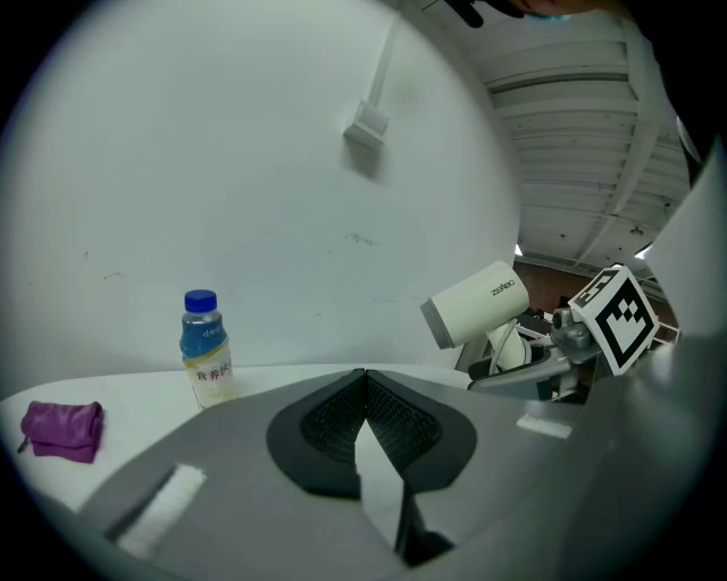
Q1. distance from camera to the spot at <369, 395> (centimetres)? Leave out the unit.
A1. 9.8

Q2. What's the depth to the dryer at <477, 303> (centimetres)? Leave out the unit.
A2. 16.1

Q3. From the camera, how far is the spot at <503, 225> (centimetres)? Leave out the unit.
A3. 105.8

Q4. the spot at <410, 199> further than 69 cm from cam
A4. no

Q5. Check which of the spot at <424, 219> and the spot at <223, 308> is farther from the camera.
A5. spot at <424, 219>

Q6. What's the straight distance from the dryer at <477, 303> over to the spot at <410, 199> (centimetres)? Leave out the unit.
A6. 41.2

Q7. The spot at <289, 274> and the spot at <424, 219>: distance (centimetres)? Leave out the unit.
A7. 43.8

